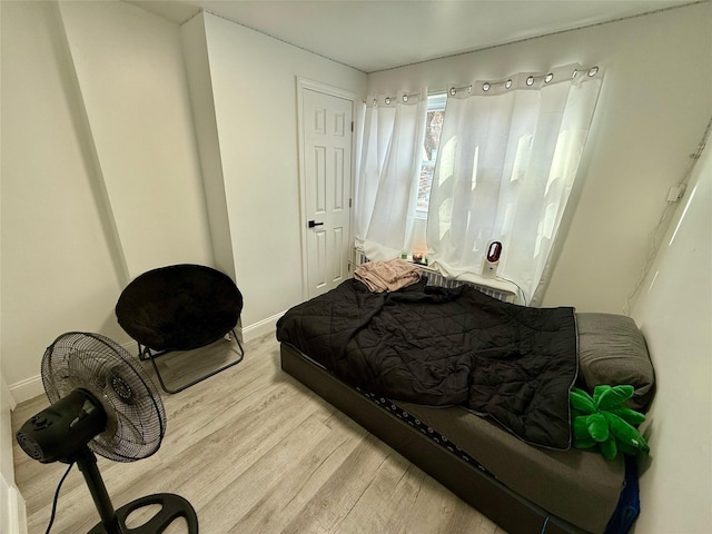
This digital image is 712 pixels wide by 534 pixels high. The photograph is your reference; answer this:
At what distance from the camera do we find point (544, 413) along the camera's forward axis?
1.16 m

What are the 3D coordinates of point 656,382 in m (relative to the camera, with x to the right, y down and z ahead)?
(1.25, 0.48, 1.15)

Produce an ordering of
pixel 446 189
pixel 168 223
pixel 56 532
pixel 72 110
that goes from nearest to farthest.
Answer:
1. pixel 56 532
2. pixel 72 110
3. pixel 168 223
4. pixel 446 189

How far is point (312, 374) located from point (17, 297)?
180 centimetres

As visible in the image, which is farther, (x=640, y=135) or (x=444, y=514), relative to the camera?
(x=640, y=135)

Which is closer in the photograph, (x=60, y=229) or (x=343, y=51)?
(x=60, y=229)

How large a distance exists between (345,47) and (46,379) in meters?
2.60

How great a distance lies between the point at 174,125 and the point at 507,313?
269 cm

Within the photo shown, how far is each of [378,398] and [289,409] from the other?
2.05 ft

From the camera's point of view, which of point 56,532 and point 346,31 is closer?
point 56,532

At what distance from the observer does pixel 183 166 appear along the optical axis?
2064mm

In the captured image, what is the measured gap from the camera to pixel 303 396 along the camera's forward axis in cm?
188

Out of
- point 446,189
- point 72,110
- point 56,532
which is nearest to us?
point 56,532

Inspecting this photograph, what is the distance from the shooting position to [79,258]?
181cm

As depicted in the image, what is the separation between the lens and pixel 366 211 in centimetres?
307

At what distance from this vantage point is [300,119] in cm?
231

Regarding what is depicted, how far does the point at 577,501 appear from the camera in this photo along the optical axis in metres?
1.01

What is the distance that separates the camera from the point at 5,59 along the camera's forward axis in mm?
1406

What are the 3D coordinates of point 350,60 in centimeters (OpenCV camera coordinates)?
(-4, -183, 246)

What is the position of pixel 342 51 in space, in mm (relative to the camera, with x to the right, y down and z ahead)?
(-113, -1750, 2256)

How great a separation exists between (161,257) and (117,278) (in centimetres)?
31

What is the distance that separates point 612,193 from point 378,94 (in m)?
2.11

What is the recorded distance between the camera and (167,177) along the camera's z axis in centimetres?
200
